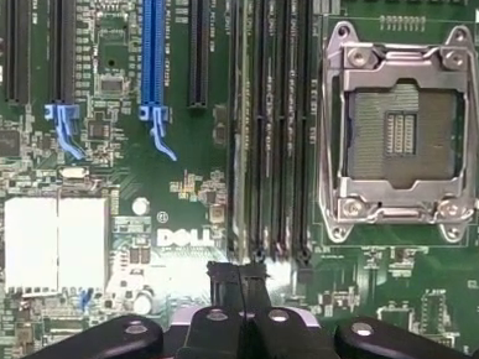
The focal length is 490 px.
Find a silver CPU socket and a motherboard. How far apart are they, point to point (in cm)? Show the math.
Silver CPU socket: pixel (402, 152), depth ≈ 22.8 cm
Motherboard: pixel (282, 50), depth ≈ 22.5 cm
Offset across the image ≈ 7.4 cm
Depth offset = 22.8 - 22.5 = 0.3 cm
Distance = √(offset across the image² + depth offset²) = √(7.4² + 0.3²) = 7.4 cm
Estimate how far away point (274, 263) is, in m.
0.225
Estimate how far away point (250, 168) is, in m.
0.226
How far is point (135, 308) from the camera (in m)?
0.227
